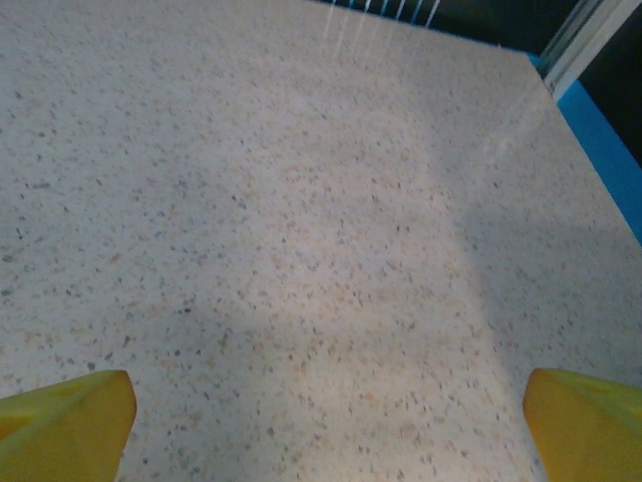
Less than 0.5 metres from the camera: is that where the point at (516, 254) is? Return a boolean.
True

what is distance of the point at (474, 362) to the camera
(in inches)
8.0 inches

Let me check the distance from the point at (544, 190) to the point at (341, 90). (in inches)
7.0 inches

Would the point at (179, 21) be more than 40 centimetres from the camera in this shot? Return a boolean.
False

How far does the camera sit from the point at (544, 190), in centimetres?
30.5 centimetres

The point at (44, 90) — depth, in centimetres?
23.7 centimetres

